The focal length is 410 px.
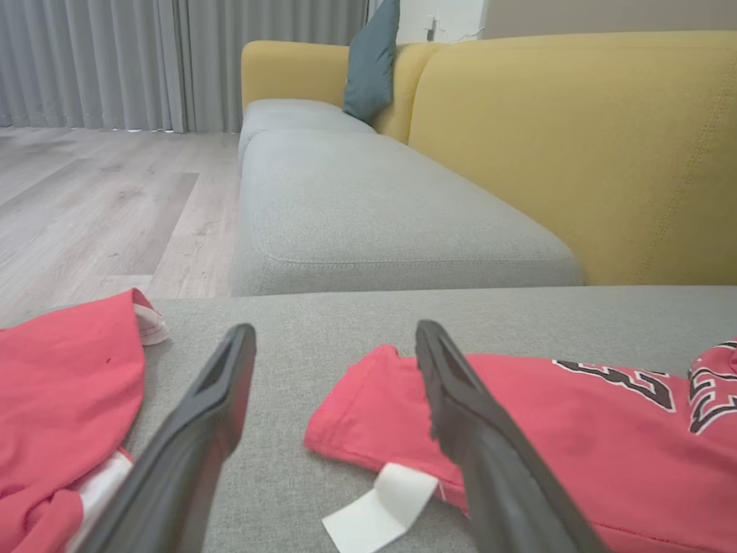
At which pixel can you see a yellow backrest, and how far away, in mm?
(626, 146), 689 mm

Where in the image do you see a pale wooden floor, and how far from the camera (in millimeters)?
[5,206], 1521 millimeters

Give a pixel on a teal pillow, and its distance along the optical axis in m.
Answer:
(376, 54), 1.757 m

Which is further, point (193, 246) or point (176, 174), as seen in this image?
point (176, 174)

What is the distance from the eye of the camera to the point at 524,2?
1468 millimetres

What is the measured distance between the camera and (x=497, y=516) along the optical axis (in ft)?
0.208

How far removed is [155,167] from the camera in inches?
87.99

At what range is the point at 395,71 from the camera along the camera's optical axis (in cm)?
171.5

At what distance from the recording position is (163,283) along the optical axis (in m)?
1.123

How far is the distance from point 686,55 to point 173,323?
0.777 metres

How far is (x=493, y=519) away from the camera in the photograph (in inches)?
2.52

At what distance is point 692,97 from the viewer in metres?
0.603

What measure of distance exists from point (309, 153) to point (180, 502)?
108.7 cm

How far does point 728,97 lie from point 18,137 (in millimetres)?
3704

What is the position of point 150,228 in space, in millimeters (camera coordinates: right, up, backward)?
(-808, 180, -1465)

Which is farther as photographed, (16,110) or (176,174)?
(16,110)

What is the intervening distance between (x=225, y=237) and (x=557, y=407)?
1.400 m

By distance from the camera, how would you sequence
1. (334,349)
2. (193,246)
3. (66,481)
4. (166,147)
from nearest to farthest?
(66,481) → (334,349) → (193,246) → (166,147)

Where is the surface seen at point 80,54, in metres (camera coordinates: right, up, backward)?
(-2.169, 1.688, -2.942)

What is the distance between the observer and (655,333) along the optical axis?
39.5 cm
